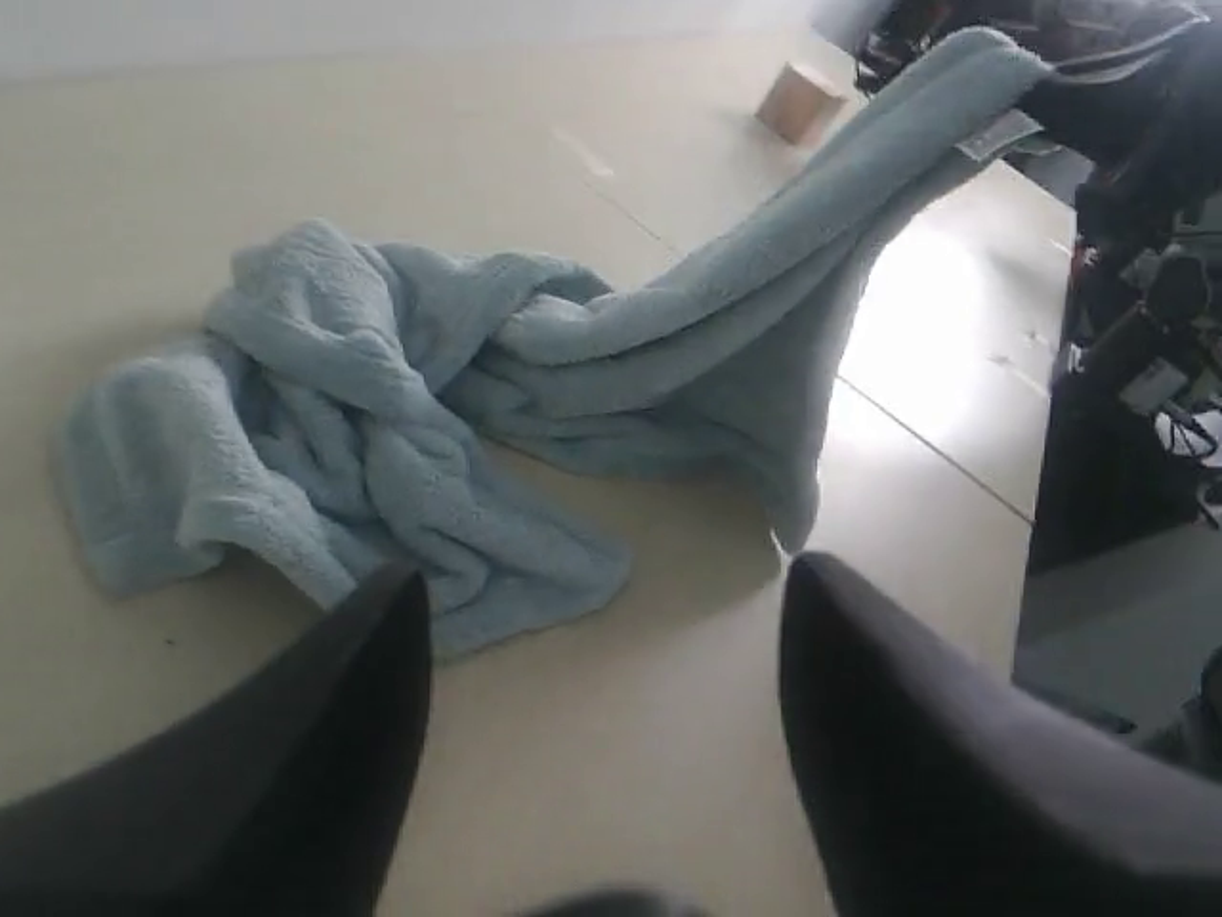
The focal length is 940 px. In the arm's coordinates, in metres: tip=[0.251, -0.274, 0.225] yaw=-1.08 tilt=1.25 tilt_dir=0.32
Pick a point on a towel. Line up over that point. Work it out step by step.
Towel: at (382, 421)
Where the gripper would land: below the picture
Error right in the picture ≈ -0.008 m
Error up in the picture ≈ 0.256 m
Picture right, in the arm's axes = (cos(yaw), sin(yaw)) = (cos(-1.08), sin(-1.08)) = (0.471, -0.882)
Picture up, in the arm's axes = (-sin(yaw), cos(yaw)) = (0.882, 0.471)
Move = error right · picture right + error up · picture up = -0.008 · (0.471, -0.882) + 0.256 · (0.882, 0.471) = (0.222, 0.128) m
Goal = tip + move = (0.251, -0.274) + (0.222, 0.128) = (0.473, -0.146) m
Length of the move = √(0.222² + 0.128²) = 0.256 m
Lined up already (within 0.02 m)? 0.256 ≥ 0.02, so no
